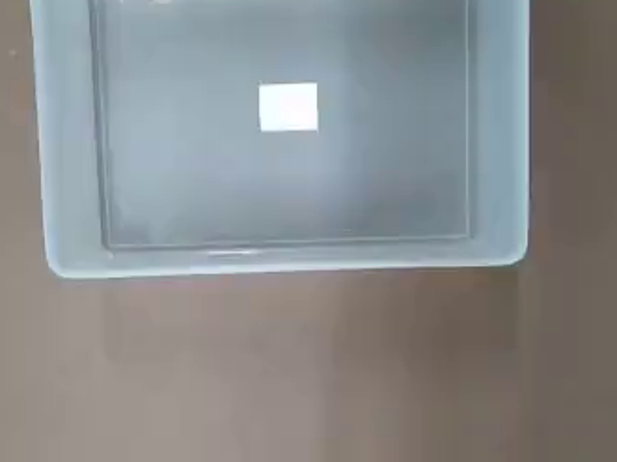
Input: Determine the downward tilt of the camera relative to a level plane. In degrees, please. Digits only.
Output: 89
